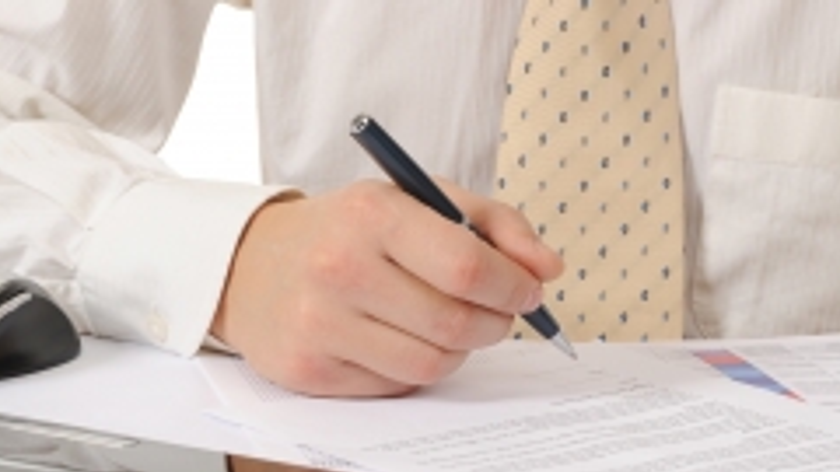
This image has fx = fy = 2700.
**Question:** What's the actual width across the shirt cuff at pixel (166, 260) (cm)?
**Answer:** 6cm

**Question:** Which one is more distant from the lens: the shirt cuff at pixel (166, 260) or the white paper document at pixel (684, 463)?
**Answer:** the shirt cuff

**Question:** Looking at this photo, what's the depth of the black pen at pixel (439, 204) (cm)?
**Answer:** 99cm

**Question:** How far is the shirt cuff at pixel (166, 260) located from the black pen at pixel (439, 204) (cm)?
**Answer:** 13cm

